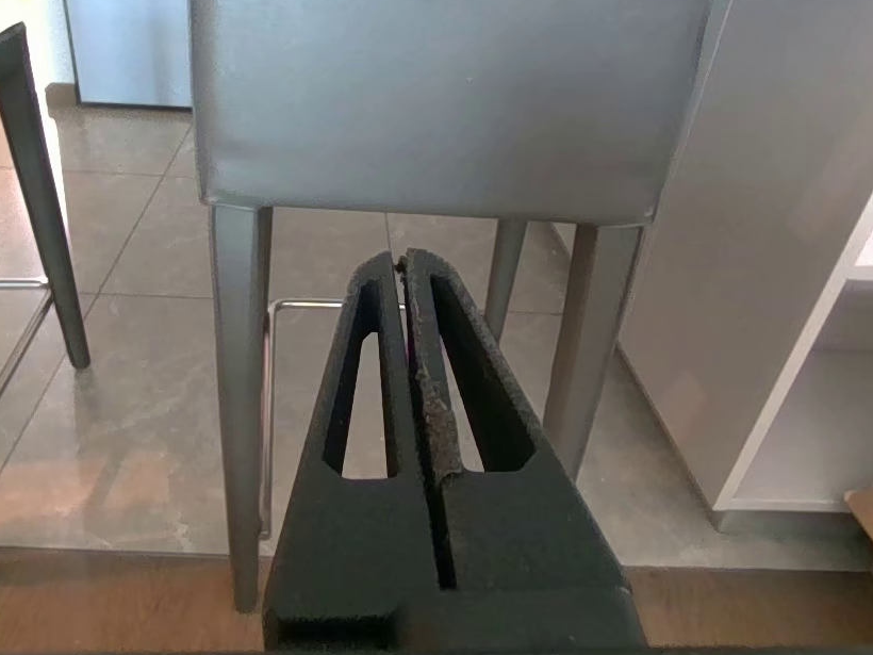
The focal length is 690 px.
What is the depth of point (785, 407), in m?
1.022
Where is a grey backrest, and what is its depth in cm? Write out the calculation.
Location: (447, 49)
Endpoints: (193, 65), (695, 65)
Apparent size = 695 − 193 = 502 px
Physical size ≈ 36.8 cm
Distance = focal length × physical size / apparent size = 690 × 36.8 / 502 = 50.6 cm
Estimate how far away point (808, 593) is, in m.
0.898
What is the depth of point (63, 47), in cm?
226.8
